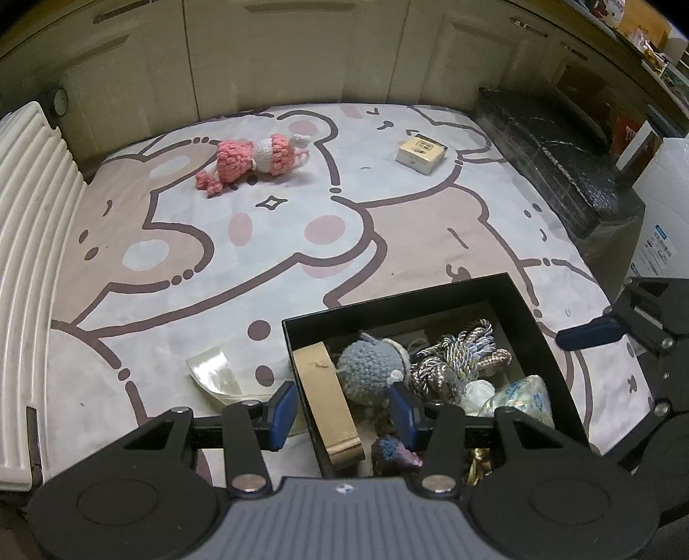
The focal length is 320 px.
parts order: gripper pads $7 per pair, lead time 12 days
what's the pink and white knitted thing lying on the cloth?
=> a crochet toy
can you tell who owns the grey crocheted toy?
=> No, the photo doesn't show who owns it.
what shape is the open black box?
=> rectangular
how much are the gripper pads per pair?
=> $7 per pair
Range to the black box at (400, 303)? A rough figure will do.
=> Along the camera's viewing axis, the black box at (400, 303) is 243 mm out.
